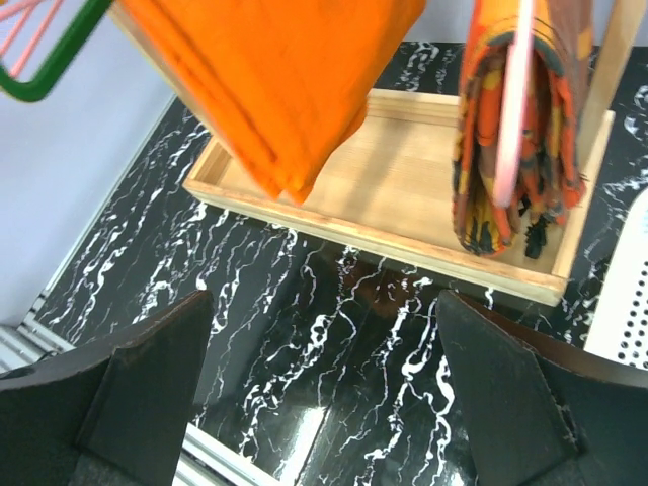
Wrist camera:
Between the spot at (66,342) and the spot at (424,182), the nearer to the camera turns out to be the spot at (424,182).
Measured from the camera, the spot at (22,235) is 754 millimeters away.
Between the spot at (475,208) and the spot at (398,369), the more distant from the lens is the spot at (398,369).
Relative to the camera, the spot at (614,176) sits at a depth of 479 millimeters.
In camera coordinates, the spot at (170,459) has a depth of 110 millimeters.
